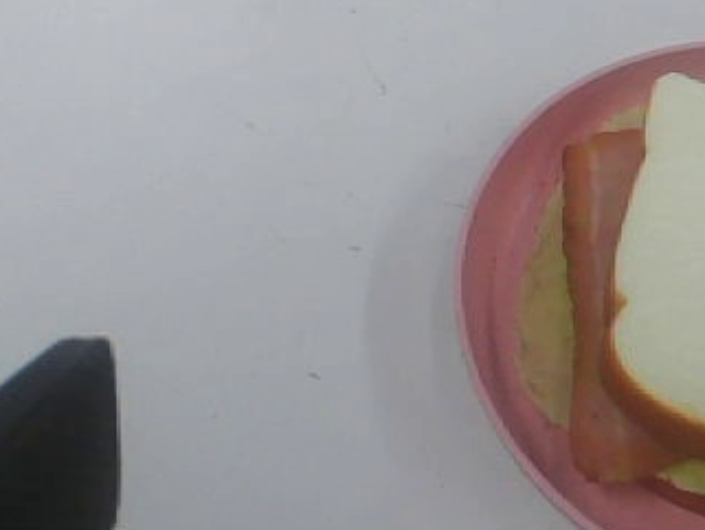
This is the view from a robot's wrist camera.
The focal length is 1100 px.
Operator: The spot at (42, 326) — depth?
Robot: 17.2 inches.
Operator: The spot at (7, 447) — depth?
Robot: 3.8 inches.
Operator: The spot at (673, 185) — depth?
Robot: 14.1 inches.
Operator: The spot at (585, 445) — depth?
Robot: 13.6 inches.
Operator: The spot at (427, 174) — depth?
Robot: 17.4 inches.
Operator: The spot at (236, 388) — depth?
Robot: 16.0 inches.
